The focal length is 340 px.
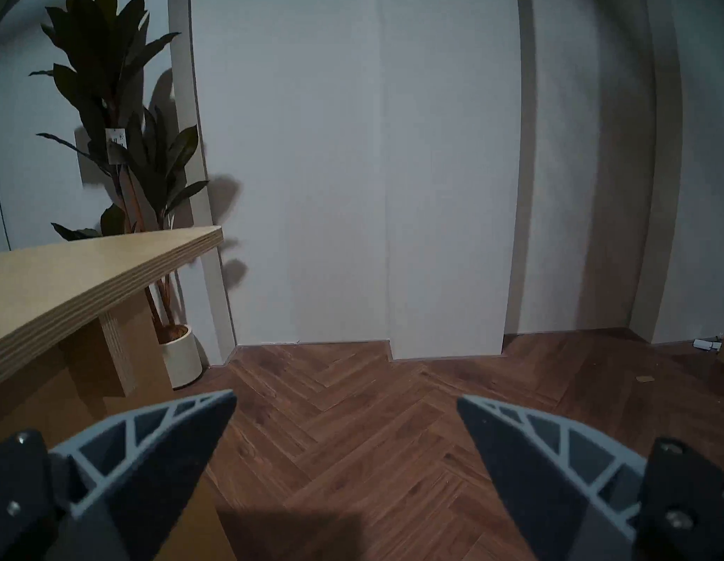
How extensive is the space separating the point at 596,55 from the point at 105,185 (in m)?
2.193

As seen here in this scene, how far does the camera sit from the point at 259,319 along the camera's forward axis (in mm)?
1680

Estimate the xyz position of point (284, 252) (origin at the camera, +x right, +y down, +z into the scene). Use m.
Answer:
(-0.361, -0.133, 1.581)

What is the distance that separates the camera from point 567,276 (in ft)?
5.307

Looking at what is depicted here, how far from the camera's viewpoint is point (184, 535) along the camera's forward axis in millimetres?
373

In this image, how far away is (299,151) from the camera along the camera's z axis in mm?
1451

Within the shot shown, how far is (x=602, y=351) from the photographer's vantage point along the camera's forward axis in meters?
1.476

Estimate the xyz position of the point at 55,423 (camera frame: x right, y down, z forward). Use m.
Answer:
(-0.237, 0.109, 0.215)

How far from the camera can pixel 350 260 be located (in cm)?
159.3

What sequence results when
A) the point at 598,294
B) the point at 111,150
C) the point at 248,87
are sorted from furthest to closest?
the point at 598,294
the point at 248,87
the point at 111,150

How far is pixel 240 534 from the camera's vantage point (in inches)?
28.55

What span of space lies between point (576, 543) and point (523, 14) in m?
1.817

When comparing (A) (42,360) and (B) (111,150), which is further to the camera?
(B) (111,150)

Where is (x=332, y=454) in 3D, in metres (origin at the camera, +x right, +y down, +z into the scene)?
(-0.086, 0.526, 0.989)

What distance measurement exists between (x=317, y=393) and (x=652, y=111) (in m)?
1.987

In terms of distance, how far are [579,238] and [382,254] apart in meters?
0.935

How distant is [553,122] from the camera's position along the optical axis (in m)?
1.423

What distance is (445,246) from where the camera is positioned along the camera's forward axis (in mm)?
1386

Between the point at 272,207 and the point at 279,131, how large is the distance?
32.7 centimetres

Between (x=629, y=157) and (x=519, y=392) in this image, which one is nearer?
(x=519, y=392)

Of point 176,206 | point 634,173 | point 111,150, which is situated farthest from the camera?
point 634,173

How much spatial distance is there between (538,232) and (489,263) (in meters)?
0.361

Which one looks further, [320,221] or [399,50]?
[320,221]
